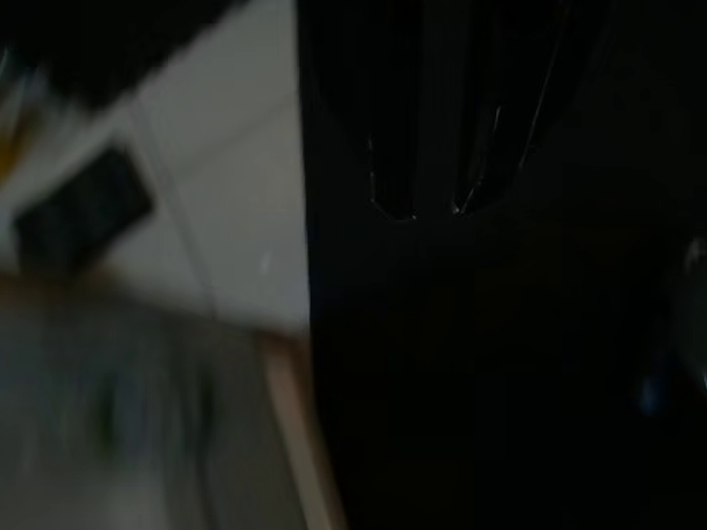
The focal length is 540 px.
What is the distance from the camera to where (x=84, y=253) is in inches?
32.28

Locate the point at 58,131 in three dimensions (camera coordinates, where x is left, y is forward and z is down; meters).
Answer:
(0.464, 0.884, -0.209)

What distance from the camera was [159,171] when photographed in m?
0.809

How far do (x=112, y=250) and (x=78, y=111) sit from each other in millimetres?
248

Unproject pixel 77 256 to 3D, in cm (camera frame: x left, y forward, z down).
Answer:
(40.5, 82.2, -1.2)

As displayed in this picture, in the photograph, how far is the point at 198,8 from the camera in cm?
85.6

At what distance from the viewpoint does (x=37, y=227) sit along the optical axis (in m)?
0.851

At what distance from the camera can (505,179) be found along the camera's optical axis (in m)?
0.089

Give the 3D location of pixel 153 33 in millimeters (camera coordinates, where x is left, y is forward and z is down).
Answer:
(309, 864, -358)

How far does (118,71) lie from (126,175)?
0.180 metres

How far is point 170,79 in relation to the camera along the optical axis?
33.12 inches

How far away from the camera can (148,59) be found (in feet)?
2.849

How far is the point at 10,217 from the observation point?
0.856m

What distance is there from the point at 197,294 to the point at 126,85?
0.374 m

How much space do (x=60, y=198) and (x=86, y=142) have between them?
0.095m

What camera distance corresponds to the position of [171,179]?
0.799 m
